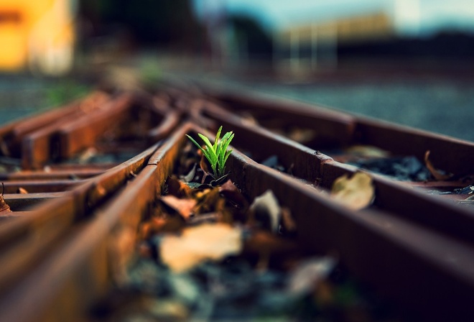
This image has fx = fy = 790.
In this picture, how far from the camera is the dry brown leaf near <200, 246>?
83.8 cm
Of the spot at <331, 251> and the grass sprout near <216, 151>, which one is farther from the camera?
the grass sprout near <216, 151>
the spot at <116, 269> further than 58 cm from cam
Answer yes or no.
yes
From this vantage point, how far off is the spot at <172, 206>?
93.9 cm
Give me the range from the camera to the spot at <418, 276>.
75.5 cm
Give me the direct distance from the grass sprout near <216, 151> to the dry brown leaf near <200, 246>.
28.7 cm
